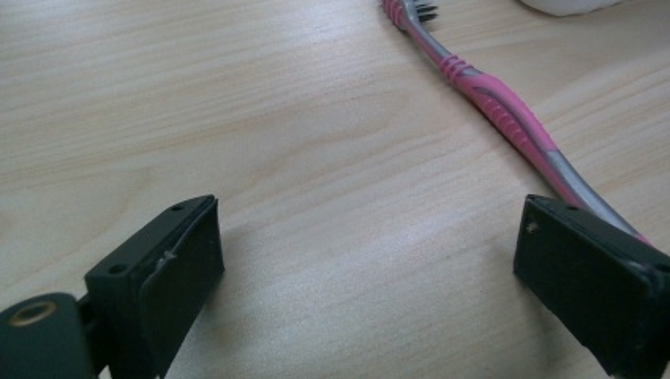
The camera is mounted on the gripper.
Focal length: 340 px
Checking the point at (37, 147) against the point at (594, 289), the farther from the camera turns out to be the point at (37, 147).
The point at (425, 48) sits 13.8 centimetres from the camera.
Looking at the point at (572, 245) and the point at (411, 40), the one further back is the point at (411, 40).
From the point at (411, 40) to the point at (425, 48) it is 1.1 centimetres.
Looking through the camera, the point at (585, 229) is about 6.7 centimetres away.
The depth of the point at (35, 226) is 10.6 centimetres.
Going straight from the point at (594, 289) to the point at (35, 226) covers 14.9 centimetres.
